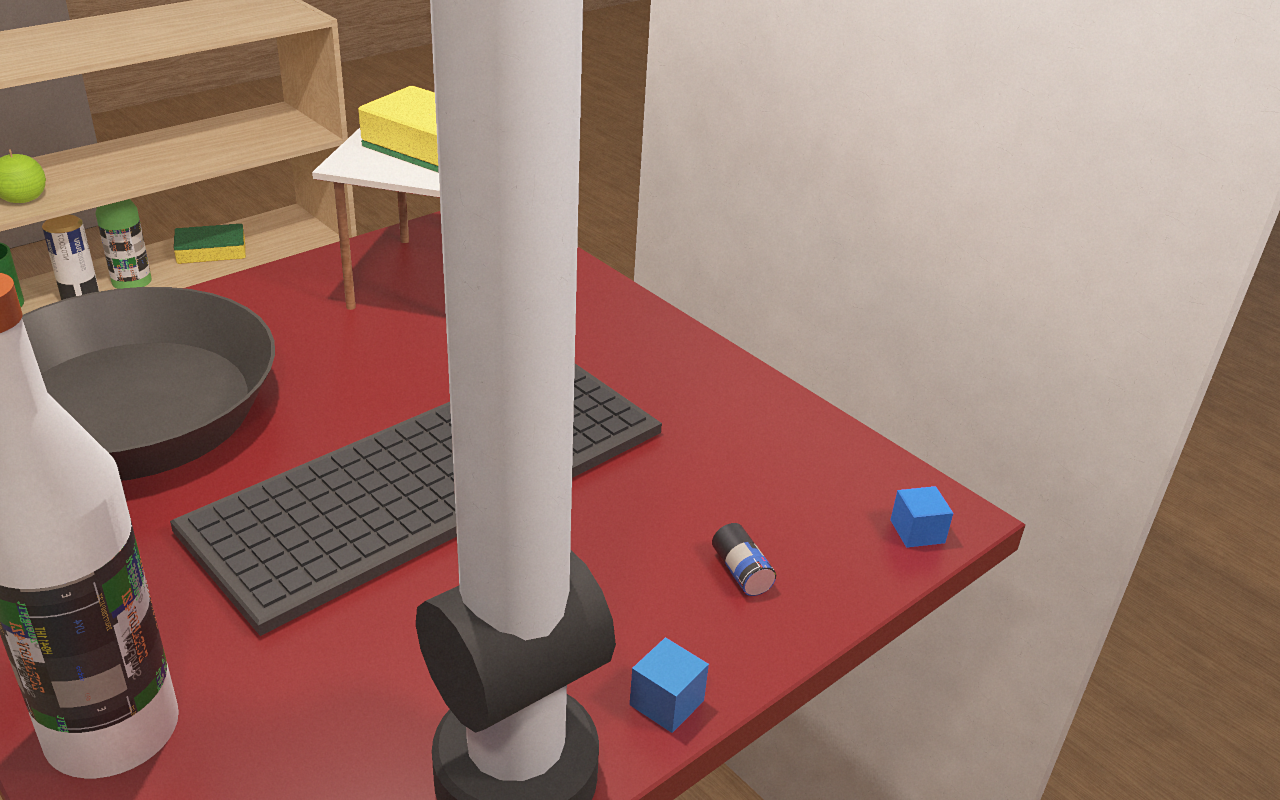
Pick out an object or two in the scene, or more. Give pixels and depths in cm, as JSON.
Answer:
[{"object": "block", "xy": [668, 684], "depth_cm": 71.3}, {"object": "cube", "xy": [921, 516], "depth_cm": 86.0}]

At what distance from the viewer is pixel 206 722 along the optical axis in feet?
2.34

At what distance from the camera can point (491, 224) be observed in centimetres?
45.5

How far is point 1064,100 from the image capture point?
1.01 meters

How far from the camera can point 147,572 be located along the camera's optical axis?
0.81 metres

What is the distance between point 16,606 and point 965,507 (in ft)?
2.15

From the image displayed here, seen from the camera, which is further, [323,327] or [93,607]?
[323,327]

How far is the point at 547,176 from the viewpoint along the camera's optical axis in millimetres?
450

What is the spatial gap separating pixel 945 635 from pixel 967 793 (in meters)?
0.22

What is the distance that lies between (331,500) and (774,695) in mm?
347

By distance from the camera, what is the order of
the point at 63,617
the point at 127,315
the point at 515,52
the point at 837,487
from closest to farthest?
the point at 515,52, the point at 63,617, the point at 837,487, the point at 127,315

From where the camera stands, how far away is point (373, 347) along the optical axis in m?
1.06

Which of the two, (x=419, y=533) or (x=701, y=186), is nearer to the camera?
(x=419, y=533)

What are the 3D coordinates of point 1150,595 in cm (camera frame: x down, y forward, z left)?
(36.3, 219.1, -94.8)

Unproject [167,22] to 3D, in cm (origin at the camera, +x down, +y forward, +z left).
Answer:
(-54.0, 168.6, 67.5)

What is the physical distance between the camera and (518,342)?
487 millimetres

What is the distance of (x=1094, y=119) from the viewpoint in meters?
1.00

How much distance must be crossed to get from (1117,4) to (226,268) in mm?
1386
